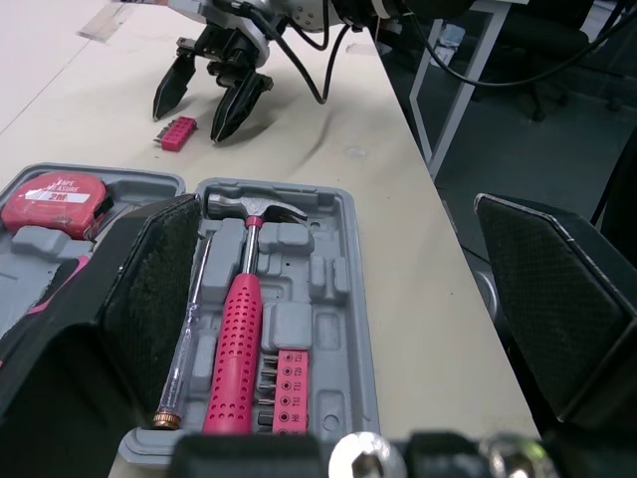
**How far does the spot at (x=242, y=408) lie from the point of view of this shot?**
179 mm

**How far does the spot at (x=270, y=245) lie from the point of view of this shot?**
254 mm

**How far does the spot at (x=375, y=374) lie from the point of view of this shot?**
213 mm

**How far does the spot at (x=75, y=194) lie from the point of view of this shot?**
253 mm

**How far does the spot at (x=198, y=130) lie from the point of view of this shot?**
385 mm

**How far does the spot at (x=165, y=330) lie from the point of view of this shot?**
73 mm

